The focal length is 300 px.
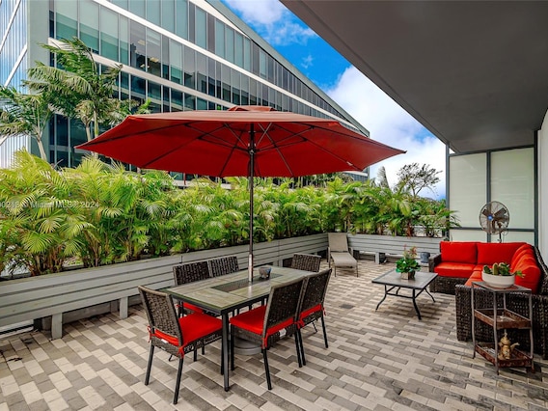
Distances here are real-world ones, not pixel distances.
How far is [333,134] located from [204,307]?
193 centimetres

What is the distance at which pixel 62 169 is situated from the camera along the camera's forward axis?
4.14 meters

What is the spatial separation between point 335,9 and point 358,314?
3833mm

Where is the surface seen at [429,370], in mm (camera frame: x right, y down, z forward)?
(1485, 1574, 2767)

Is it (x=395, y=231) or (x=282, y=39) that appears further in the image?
(x=282, y=39)

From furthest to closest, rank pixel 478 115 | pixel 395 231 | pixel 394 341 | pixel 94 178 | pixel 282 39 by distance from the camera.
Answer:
1. pixel 282 39
2. pixel 395 231
3. pixel 478 115
4. pixel 94 178
5. pixel 394 341

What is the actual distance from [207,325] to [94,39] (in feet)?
44.8

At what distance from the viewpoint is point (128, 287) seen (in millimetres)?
4362

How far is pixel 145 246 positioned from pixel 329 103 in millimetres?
29737

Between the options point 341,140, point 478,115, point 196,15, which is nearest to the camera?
point 341,140

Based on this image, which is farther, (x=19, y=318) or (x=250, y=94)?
(x=250, y=94)

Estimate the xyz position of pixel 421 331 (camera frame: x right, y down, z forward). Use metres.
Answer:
(1.88, 1.61, 3.72)

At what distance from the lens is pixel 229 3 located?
54.0 ft

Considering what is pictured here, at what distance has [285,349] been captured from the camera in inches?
129

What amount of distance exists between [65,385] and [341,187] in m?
7.40

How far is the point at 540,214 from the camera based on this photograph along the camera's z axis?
6.18 metres

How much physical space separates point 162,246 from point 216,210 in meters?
1.17

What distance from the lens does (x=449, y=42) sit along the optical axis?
294cm

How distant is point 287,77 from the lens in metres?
23.2

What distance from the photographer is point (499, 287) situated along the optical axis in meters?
2.97

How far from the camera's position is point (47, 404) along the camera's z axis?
2.46 m

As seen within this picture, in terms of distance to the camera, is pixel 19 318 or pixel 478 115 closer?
pixel 19 318

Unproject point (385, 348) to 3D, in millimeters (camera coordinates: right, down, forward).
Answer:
(1238, 1587, 3240)
